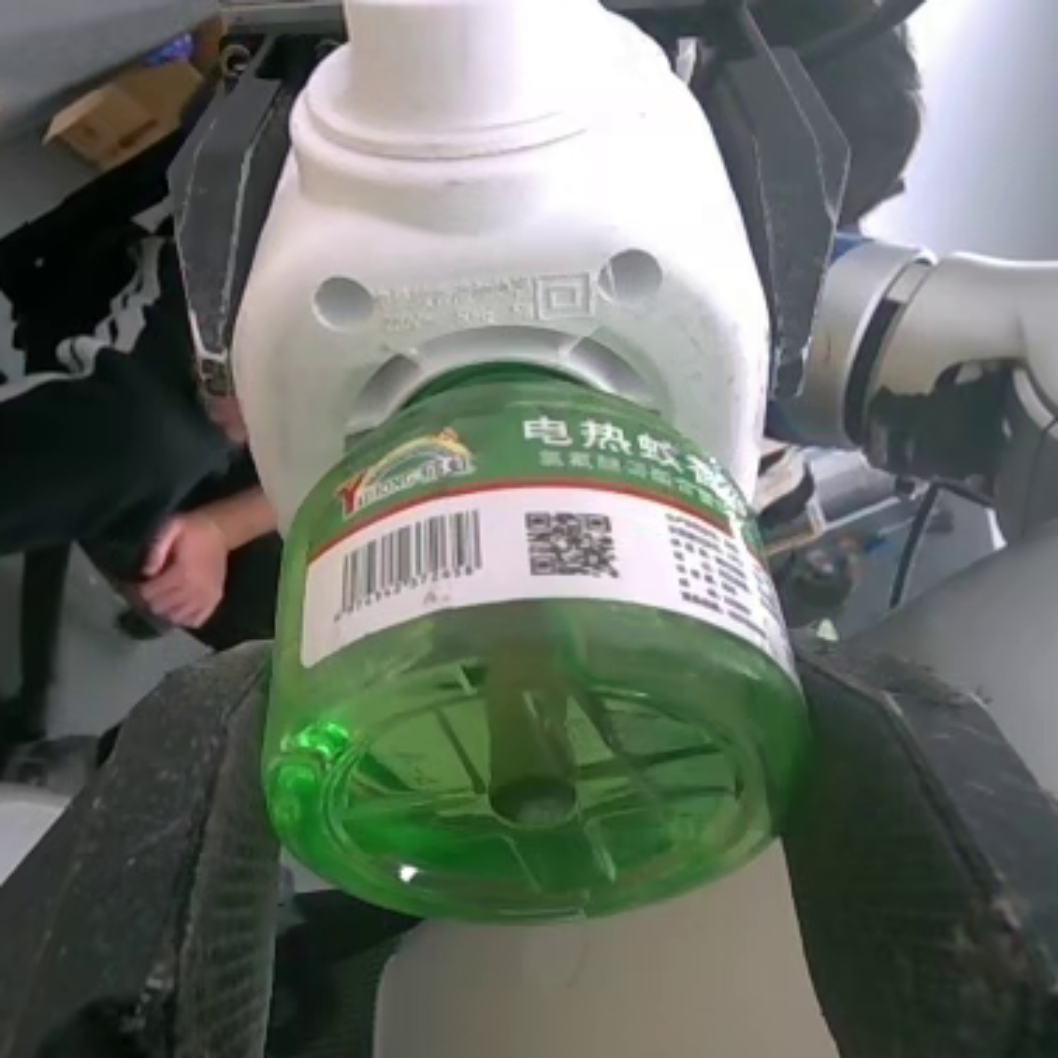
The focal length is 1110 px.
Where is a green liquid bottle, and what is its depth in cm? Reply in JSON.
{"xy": [540, 711], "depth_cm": 7.6}
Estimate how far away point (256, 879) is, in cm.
7.9
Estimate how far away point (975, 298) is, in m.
0.307
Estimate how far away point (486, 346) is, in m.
0.103
